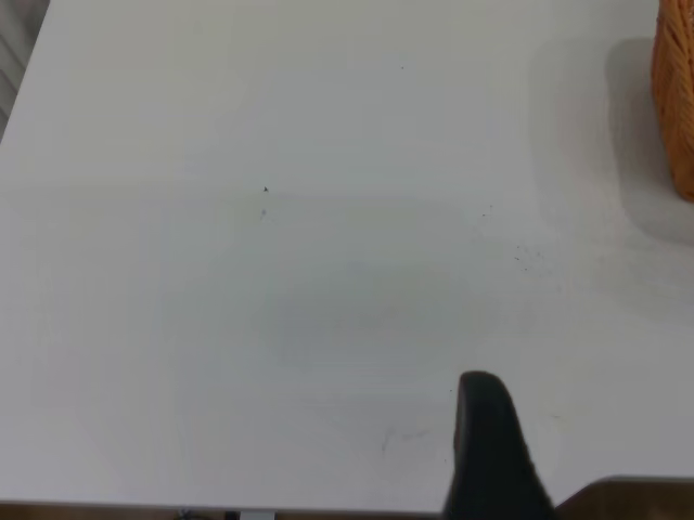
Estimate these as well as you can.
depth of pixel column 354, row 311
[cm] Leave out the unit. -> 46.0
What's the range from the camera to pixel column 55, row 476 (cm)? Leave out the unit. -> 41.0
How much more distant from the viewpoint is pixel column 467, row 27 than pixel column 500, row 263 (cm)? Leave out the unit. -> 10.5
